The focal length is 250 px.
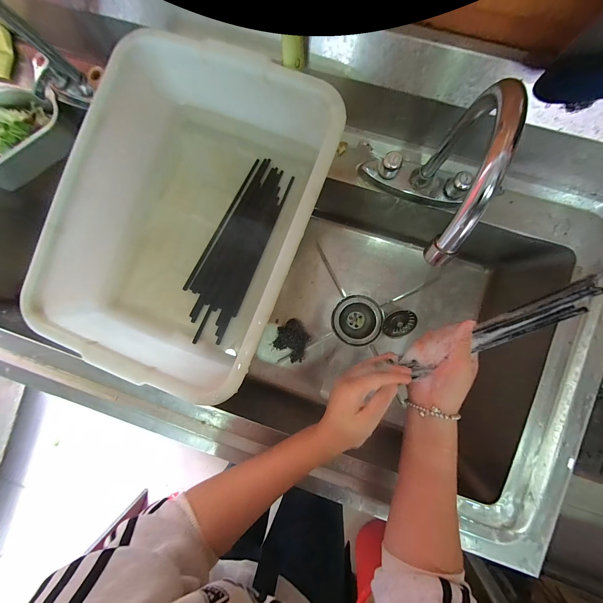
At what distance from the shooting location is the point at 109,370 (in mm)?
297

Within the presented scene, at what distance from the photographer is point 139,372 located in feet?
0.980

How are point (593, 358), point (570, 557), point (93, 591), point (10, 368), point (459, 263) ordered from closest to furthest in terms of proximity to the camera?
point (93, 591), point (593, 358), point (10, 368), point (459, 263), point (570, 557)

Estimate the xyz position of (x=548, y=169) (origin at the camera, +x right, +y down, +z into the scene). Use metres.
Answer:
(0.353, -0.189, 0.362)

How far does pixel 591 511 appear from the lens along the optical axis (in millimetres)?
1146

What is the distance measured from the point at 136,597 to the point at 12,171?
2.450 ft

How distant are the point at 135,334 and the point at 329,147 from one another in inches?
14.87

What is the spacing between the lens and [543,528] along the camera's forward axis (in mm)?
357

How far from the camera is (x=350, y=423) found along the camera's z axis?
29.6 centimetres

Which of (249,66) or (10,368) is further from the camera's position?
(10,368)

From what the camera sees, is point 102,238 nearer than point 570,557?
Yes

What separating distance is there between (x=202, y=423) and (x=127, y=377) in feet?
0.514

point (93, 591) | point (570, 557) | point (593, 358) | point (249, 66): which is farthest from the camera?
point (570, 557)

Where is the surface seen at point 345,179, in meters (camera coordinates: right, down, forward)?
(0.069, -0.189, 0.391)

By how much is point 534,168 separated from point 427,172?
170 mm

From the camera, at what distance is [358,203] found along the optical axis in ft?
1.796

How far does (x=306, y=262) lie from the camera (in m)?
0.581

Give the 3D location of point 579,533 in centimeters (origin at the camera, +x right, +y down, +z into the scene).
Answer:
(127.0, 106.0, 115.4)

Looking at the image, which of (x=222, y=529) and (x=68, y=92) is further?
(x=68, y=92)

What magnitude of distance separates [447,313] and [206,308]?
490 millimetres

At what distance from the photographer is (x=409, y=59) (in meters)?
0.285

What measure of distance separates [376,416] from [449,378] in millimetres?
98

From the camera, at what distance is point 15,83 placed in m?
0.440
